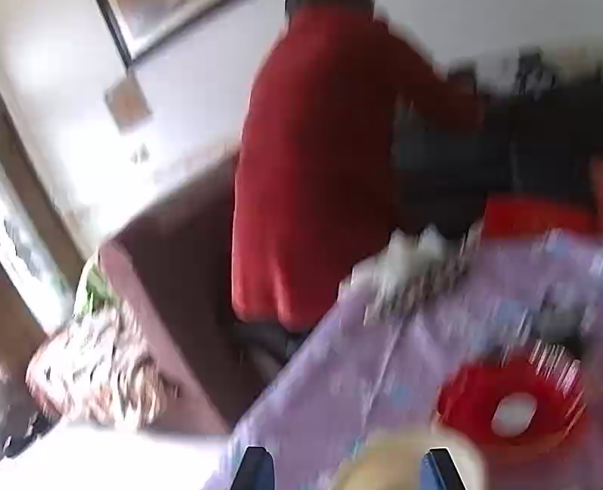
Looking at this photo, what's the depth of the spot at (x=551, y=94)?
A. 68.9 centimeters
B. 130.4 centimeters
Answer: B. 130.4 centimeters
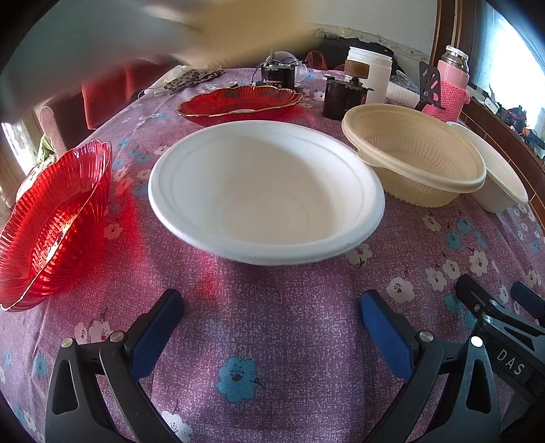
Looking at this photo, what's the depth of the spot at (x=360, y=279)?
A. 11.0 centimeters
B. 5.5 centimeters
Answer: A. 11.0 centimeters
